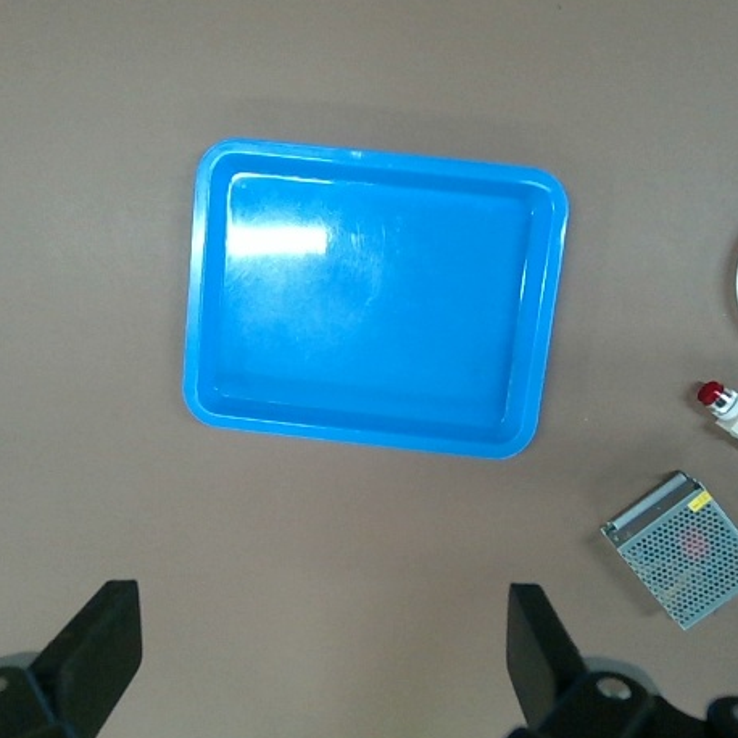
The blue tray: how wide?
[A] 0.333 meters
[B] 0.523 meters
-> A
